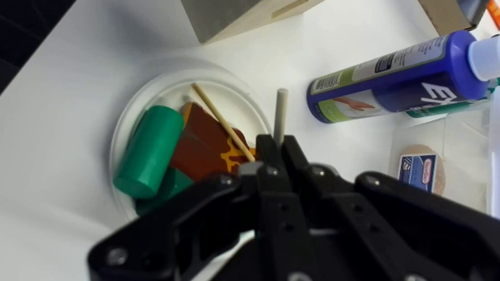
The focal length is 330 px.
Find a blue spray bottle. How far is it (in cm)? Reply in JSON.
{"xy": [435, 73], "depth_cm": 23.6}
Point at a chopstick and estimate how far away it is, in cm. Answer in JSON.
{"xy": [195, 86], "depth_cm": 27.5}
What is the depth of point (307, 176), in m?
0.126
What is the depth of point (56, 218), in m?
0.221
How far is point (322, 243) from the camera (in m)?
0.092
